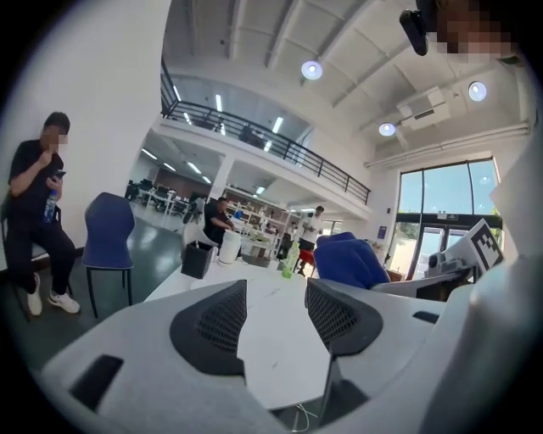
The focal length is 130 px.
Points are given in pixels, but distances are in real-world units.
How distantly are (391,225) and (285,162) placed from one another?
414.2 centimetres

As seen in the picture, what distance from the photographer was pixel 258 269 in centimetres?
71.8

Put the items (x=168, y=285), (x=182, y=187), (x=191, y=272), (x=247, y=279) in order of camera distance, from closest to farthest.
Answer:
(x=168, y=285) → (x=191, y=272) → (x=247, y=279) → (x=182, y=187)

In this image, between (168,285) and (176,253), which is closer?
(168,285)

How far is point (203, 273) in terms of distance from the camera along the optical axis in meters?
0.419

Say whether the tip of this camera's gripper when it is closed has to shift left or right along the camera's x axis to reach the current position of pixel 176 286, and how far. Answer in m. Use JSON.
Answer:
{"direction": "left", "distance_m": 0.324}

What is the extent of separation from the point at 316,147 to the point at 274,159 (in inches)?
74.37

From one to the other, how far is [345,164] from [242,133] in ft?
12.991

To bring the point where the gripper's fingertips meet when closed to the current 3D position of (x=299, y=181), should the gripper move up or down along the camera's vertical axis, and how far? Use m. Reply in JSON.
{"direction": "up", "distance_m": 1.064}

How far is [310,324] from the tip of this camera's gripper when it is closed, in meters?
0.396

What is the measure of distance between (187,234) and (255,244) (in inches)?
101.75

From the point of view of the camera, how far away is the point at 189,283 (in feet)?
1.199

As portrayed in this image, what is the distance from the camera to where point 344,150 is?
4.511m

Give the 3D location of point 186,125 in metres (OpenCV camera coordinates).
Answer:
(-2.388, -2.445, 2.577)

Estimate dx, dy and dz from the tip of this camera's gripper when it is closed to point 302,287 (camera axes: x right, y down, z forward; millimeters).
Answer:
(136, 334, 528)

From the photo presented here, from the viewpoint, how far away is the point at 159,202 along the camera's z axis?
5.012 m

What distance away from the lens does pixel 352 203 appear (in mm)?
4219

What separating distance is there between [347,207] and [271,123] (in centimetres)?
494.9

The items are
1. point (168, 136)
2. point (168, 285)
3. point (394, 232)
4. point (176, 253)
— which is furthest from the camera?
point (394, 232)

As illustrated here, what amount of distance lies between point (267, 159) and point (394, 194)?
4.658 m

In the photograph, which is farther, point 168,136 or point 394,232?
point 394,232

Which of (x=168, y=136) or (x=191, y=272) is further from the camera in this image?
(x=168, y=136)

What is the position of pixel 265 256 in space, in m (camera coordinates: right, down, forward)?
(-0.317, 1.179, 3.680)

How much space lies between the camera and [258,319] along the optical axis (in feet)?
1.041

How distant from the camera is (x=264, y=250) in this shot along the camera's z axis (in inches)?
143.21

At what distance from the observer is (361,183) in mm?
4735

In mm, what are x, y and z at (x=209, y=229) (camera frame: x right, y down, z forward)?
(-1170, 225, 2099)
